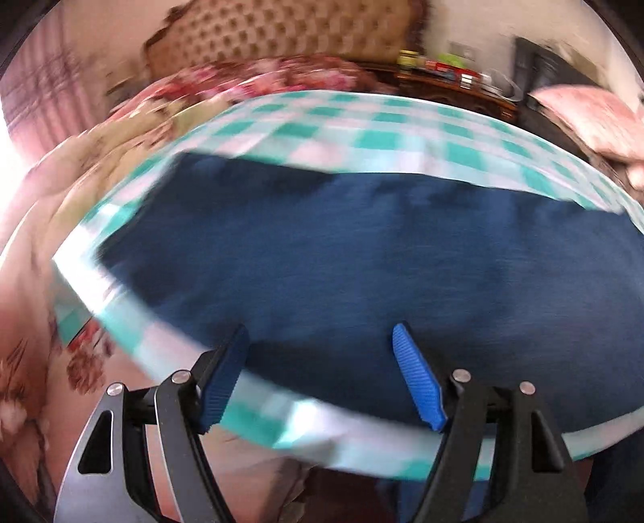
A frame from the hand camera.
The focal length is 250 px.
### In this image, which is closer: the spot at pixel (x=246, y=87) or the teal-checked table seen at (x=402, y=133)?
teal-checked table seen at (x=402, y=133)

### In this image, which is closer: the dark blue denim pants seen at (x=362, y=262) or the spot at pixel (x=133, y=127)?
dark blue denim pants seen at (x=362, y=262)

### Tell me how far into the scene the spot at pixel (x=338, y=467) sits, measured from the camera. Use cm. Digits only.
8.6

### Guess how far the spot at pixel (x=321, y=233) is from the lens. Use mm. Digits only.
169

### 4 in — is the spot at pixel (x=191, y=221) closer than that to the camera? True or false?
False.

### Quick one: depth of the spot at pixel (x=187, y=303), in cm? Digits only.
14.2

